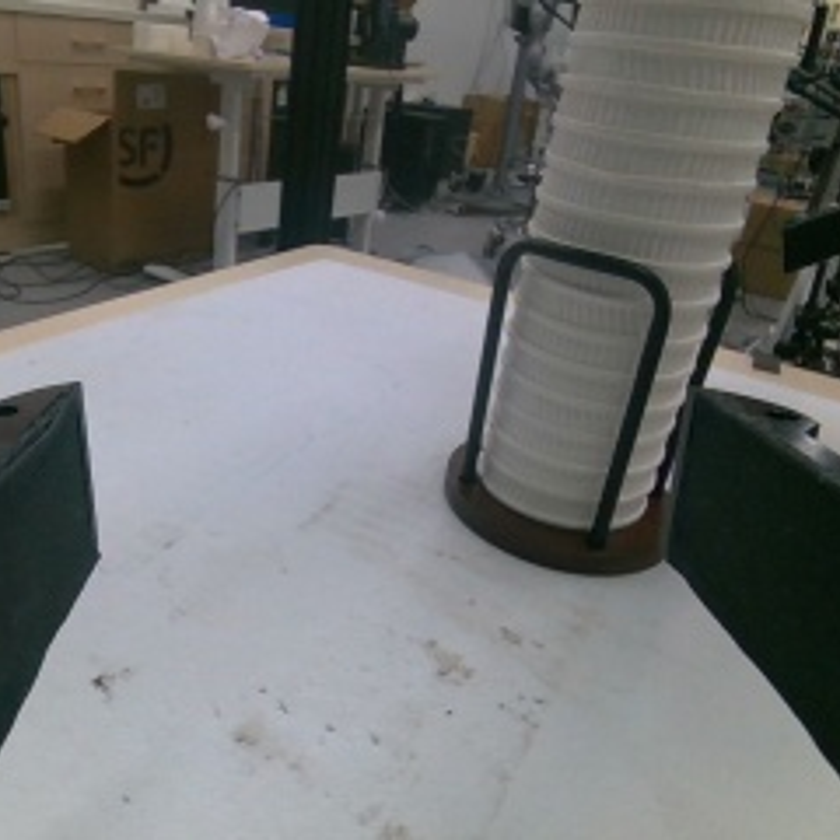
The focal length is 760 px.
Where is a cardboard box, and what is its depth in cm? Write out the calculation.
Location: (138, 148)
Opposite edges: (127, 71), (127, 267)
Size in the image = 267 − 71 = 196 px
True size ≈ 62.3 cm
Distance from the camera = focal length × true size ÷ size in the image = 760 × 62.3 ÷ 196 = 241.6 cm
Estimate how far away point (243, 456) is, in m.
0.378
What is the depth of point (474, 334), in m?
0.571
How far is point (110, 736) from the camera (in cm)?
22.5
